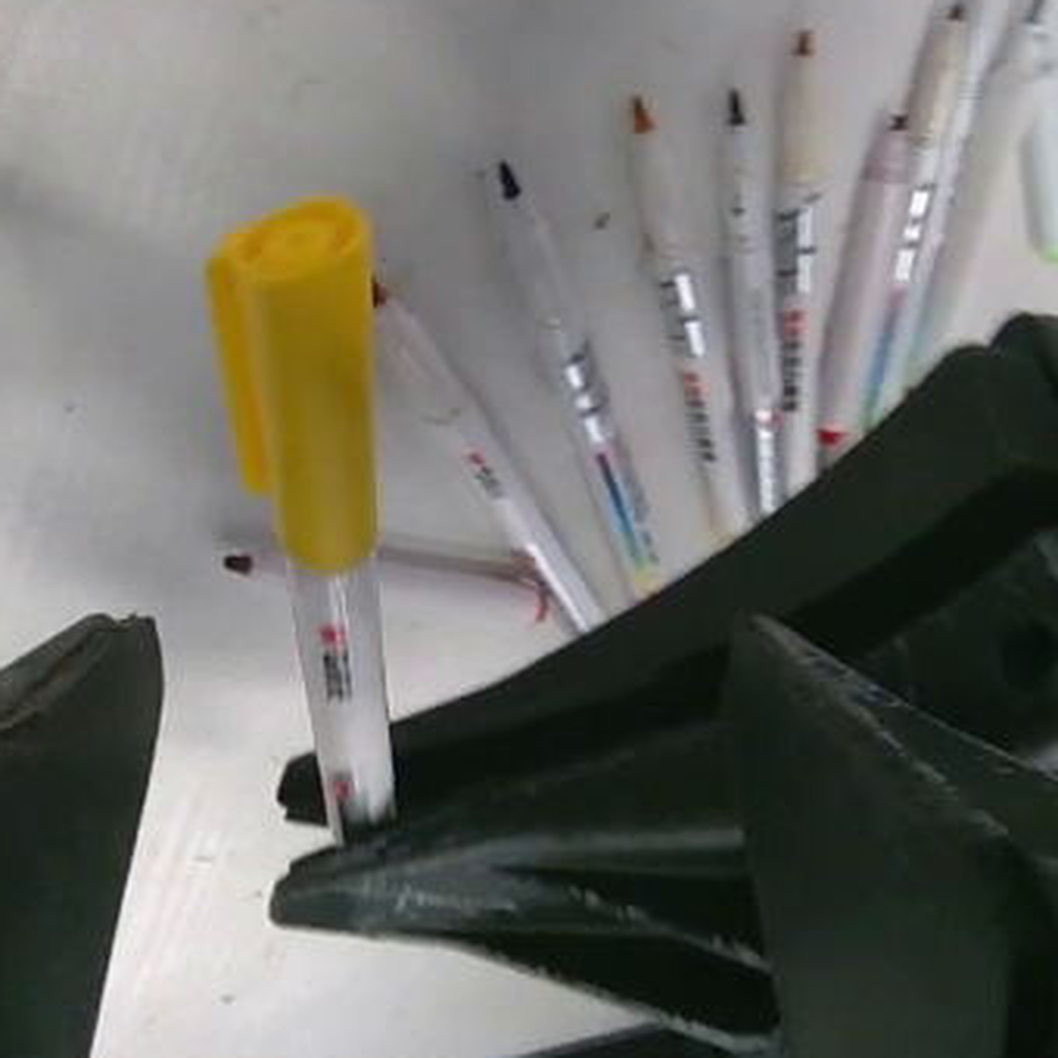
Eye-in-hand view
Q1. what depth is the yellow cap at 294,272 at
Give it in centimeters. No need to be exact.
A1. roughly 10 cm

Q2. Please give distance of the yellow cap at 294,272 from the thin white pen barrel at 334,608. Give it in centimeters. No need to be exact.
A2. roughly 5 cm

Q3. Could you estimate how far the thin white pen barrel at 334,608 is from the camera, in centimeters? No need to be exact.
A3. roughly 13 cm

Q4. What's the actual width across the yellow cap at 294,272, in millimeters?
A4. roughly 13 mm

